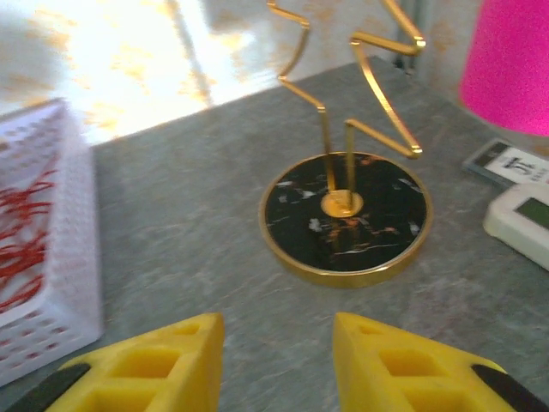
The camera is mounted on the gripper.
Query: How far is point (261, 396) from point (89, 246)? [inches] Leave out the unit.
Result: 8.7
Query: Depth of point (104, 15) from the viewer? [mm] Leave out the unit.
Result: 418
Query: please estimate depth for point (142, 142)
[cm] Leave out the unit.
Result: 49.3
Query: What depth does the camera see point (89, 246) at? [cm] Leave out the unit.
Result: 32.9
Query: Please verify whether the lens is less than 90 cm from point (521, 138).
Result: Yes.
